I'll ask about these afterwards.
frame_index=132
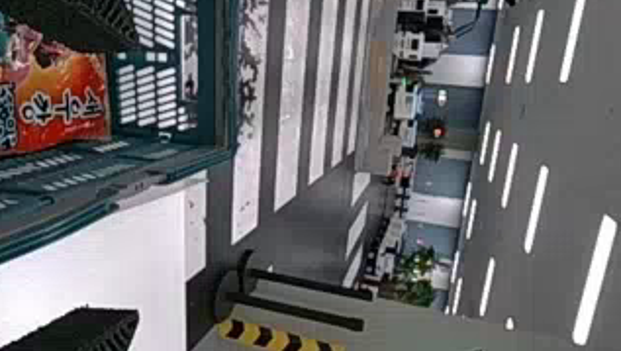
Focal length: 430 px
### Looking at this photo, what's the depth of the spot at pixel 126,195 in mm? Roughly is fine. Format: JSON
{"value_mm": 315}

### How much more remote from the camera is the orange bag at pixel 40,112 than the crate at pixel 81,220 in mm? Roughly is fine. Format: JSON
{"value_mm": 82}

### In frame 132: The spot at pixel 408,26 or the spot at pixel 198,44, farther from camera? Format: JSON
{"value": "spot at pixel 408,26"}

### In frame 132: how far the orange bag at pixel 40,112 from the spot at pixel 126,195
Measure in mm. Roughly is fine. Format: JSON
{"value_mm": 115}

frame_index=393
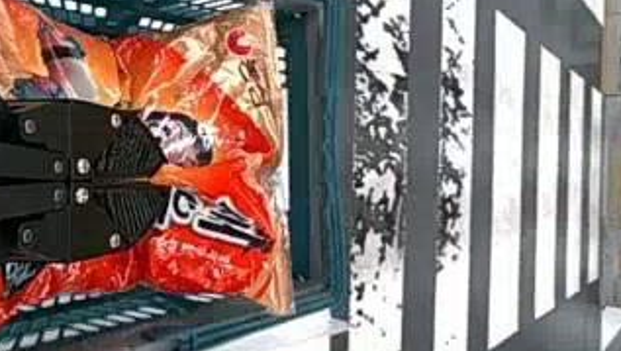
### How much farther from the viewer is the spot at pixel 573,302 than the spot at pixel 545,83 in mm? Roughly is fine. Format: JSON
{"value_mm": 765}

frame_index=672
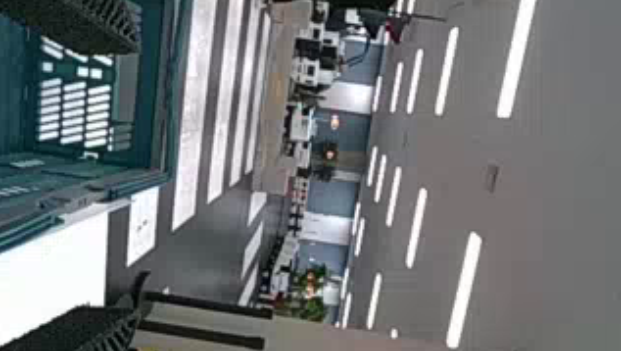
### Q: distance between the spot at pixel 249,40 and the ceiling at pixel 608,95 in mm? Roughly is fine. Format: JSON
{"value_mm": 3624}

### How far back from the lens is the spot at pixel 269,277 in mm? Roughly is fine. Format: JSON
{"value_mm": 10195}

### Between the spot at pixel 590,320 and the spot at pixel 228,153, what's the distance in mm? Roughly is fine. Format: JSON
{"value_mm": 3625}

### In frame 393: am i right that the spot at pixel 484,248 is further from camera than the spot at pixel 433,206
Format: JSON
{"value": true}

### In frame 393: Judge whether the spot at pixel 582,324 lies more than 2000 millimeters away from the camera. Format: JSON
{"value": true}

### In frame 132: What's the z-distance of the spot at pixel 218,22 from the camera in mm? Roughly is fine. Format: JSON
{"value_mm": 425}

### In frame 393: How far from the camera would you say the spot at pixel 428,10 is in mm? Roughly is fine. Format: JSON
{"value_mm": 2177}

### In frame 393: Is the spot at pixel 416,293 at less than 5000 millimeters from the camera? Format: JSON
{"value": true}

